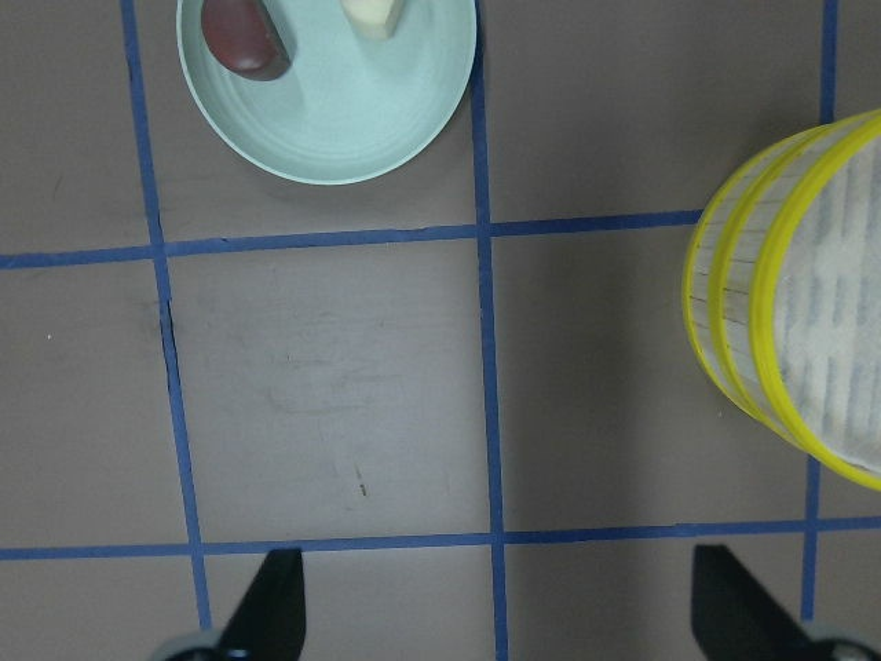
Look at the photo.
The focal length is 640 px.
I'm trying to aim at the pale green plate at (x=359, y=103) — tell me the sideways and up/down shift. No need to be exact.
left by 7 cm, then up by 19 cm

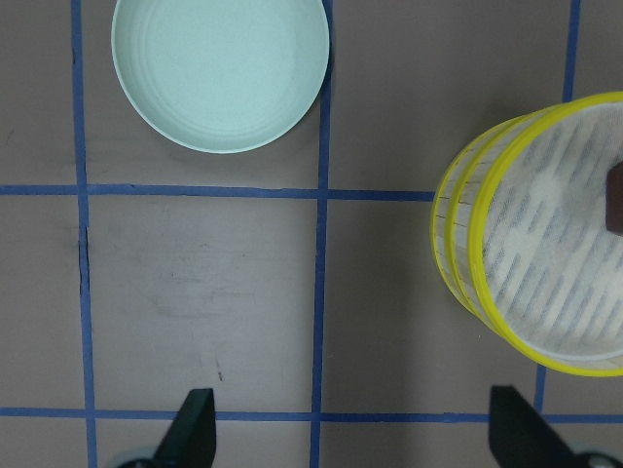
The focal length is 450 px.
I'm trying to aim at the pale green plate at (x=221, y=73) — tell me the sideways and up/down shift. No need to be exact.
left by 10 cm, then up by 18 cm

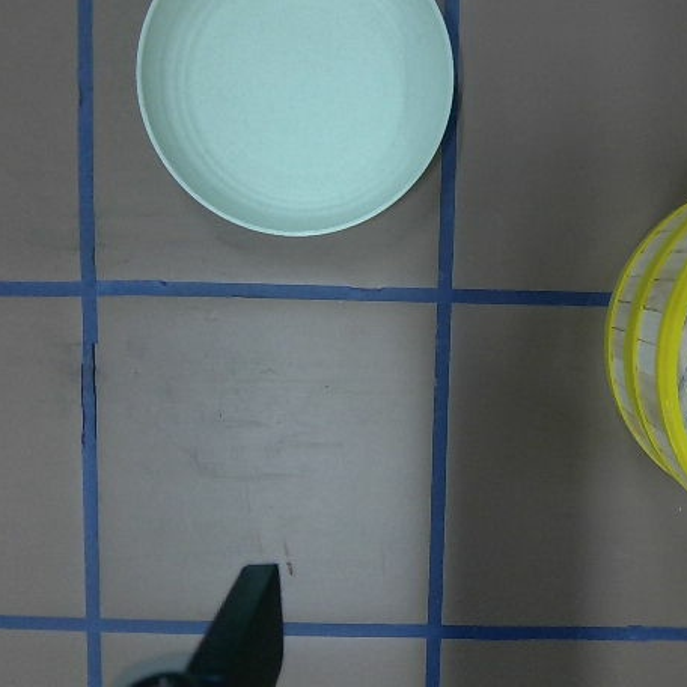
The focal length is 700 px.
I'm trying to aim at the pale green plate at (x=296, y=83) — tell me the sideways and up/down shift. No need to be exact.
left by 10 cm, then up by 19 cm

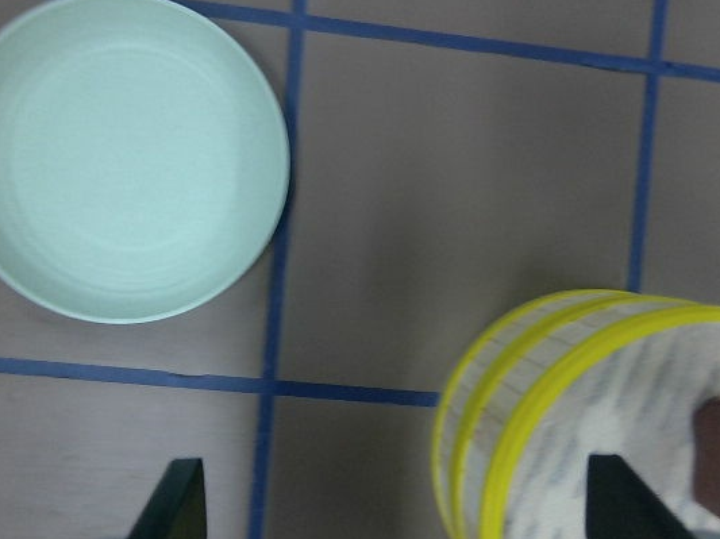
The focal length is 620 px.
I'm trying to aim at the pale green plate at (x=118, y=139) — tell me the sideways and up/down shift. No need to be exact.
left by 16 cm, then up by 10 cm

